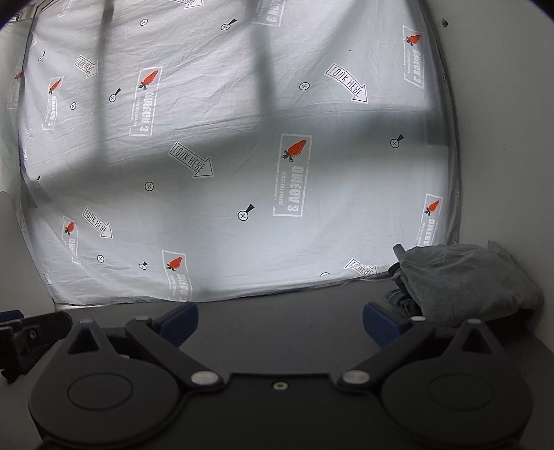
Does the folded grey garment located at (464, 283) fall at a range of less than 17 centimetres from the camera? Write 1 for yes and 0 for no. 0
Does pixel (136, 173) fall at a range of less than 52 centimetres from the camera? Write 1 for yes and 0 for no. 0
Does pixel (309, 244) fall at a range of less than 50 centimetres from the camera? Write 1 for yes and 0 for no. 0
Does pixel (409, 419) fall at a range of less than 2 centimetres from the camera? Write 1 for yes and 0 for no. 0
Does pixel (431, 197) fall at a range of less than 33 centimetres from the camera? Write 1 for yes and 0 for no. 0
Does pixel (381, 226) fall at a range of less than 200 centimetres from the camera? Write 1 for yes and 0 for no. 1
